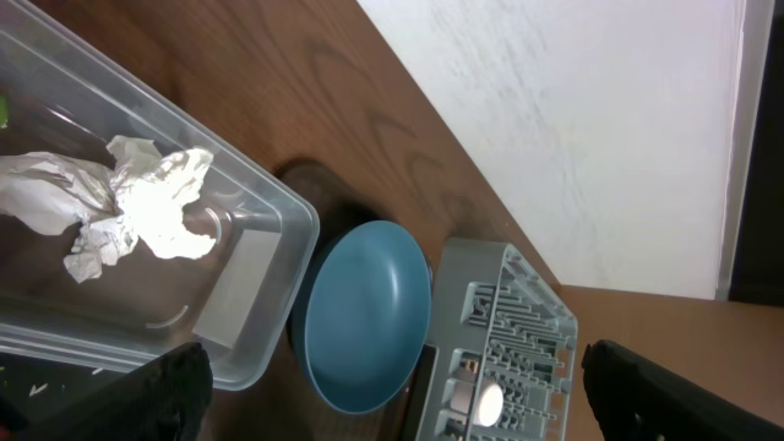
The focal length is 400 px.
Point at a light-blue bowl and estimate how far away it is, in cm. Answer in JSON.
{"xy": [360, 316], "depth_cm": 47.3}
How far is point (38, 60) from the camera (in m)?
0.198
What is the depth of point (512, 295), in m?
0.732
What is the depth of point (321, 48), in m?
0.426
